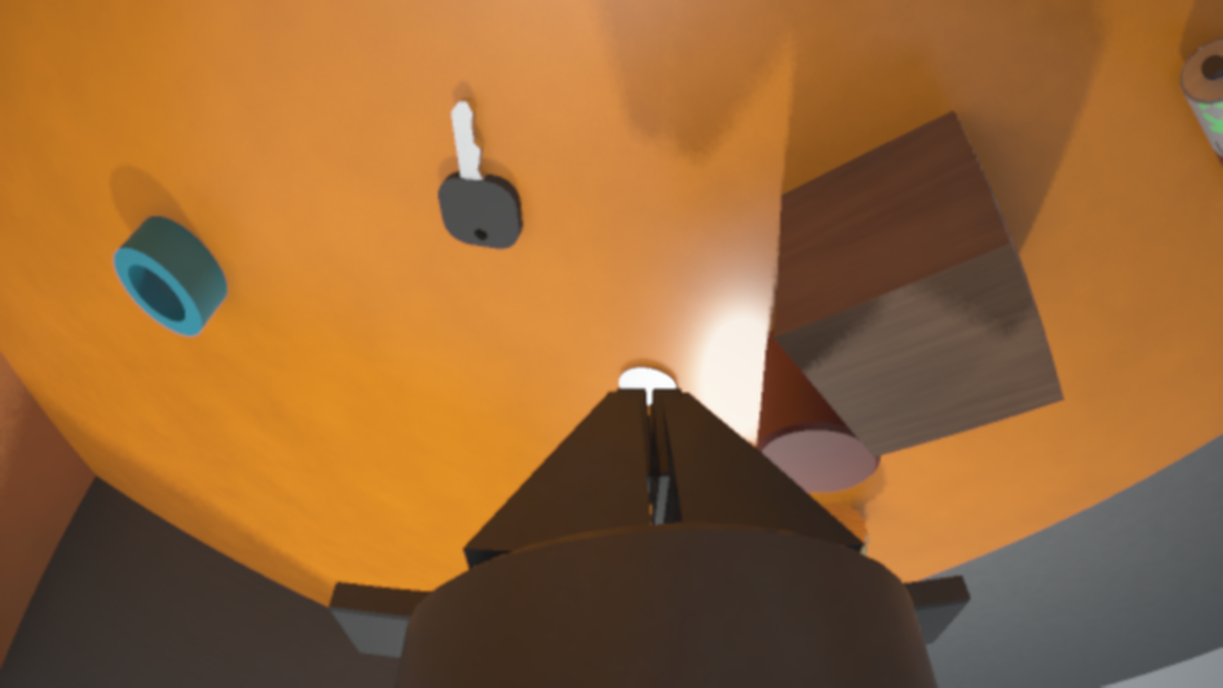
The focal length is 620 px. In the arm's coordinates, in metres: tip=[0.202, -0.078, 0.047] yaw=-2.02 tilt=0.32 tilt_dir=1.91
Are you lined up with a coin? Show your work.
Coin: at (646, 377)
Where the gripper would land: (675, 295)
Gap right in the picture ≈ -0.005 m
Gap up in the picture ≈ -0.035 m
Picture right, in the arm's axes = (cos(yaw), sin(yaw)) = (cos(-2.02), sin(-2.02)) = (-0.434, -0.901)
Picture up, in the arm's axes = (-sin(yaw), cos(yaw)) = (0.901, -0.434)
Move = gap right × picture right + gap up × picture up = -0.005 × (-0.434, -0.901) + (-0.035) × (0.901, -0.434) = (-0.029, 0.020) m
Target = tip + move = (0.202, -0.078) + (-0.029, 0.020) = (0.173, -0.058) m
Distance to move = √((-0.029)² + 0.020²) = 0.035 m
Lined up (within 0.02 m)? 0.035 ≥ 0.02, so no
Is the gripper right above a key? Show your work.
Key: at (478, 192)
Where the gripper would land: (675, 295)
Gap right in the picture ≈ -0.051 m
Gap up in the picture ≈ 0.028 m
Picture right, in the arm's axes = (cos(yaw), sin(yaw)) = (cos(-2.02), sin(-2.02)) = (-0.434, -0.901)
Picture up, in the arm's axes = (-sin(yaw), cos(yaw)) = (0.901, -0.434)
Move = gap right × picture right + gap up × picture up = -0.051 × (-0.434, -0.901) + 0.028 × (0.901, -0.434) = (0.047, 0.034) m
Target = tip + move = (0.202, -0.078) + (0.047, 0.034) = (0.249, -0.044) m
Distance to move = √(0.047² + 0.034²) = 0.058 m
Lined up (within 0.02 m)? 0.058 ≥ 0.02, so no
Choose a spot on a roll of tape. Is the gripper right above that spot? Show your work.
Roll of tape: at (174, 264)
Where the gripper would land: (675, 295)
Gap right in the picture ≈ -0.178 m
Gap up in the picture ≈ -0.008 m, after correcting for the viewing angle (in raw pixels, the point is above the landing spot)
Picture right, in the arm's axes = (cos(yaw), sin(yaw)) = (cos(-2.02), sin(-2.02)) = (-0.434, -0.901)
Picture up, in the arm's axes = (-sin(yaw), cos(yaw)) = (0.901, -0.434)
Move = gap right × picture right + gap up × picture up = -0.178 × (-0.434, -0.901) + (-0.008) × (0.901, -0.434) = (0.070, 0.164) m
Target = tip + move = (0.202, -0.078) + (0.070, 0.164) = (0.272, 0.086) m
Distance to move = √(0.070² + 0.164²) = 0.178 m
Lined up (within 0.02 m)? 0.178 ≥ 0.02, so no
